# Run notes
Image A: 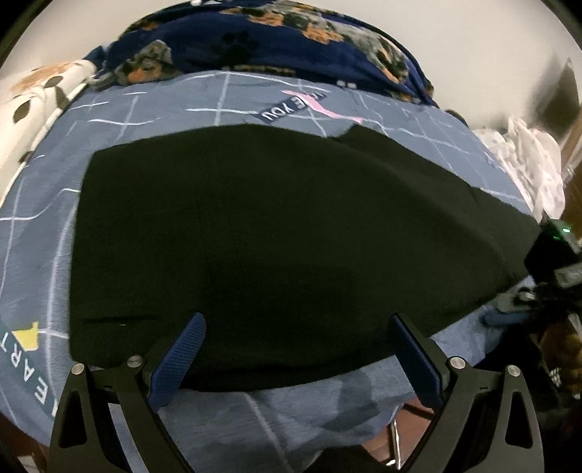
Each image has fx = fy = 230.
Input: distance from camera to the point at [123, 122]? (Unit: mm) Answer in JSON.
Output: {"answer_mm": 204}
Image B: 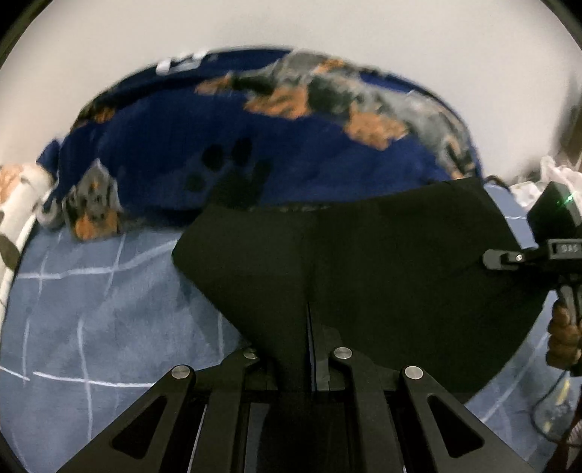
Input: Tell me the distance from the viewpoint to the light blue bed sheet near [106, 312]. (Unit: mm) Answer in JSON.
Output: {"answer_mm": 134}
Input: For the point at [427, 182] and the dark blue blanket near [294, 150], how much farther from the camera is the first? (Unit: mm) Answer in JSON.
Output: {"answer_mm": 53}
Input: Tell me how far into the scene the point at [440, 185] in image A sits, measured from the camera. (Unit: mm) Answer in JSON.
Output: {"answer_mm": 251}
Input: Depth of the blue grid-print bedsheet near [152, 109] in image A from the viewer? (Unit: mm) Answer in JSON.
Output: {"answer_mm": 226}
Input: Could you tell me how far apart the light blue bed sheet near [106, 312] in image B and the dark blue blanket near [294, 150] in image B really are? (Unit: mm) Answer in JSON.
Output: {"answer_mm": 213}
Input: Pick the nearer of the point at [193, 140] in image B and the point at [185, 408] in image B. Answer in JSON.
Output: {"answer": "point at [185, 408] in image B"}
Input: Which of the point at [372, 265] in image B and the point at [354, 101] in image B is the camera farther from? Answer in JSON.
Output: {"answer": "point at [354, 101] in image B"}
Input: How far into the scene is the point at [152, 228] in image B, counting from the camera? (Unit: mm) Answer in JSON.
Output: {"answer_mm": 195}
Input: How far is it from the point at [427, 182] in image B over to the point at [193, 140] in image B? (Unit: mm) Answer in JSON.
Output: {"answer_mm": 266}
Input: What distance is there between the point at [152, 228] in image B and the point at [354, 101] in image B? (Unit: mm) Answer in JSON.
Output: {"answer_mm": 250}
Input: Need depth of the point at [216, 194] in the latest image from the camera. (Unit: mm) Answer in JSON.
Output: {"answer_mm": 191}
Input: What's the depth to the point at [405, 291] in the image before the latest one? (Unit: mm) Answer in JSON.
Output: {"answer_mm": 151}
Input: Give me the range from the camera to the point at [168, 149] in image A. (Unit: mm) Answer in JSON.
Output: {"answer_mm": 139}
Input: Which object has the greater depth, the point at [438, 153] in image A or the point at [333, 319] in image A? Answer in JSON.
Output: {"answer": "point at [438, 153] in image A"}
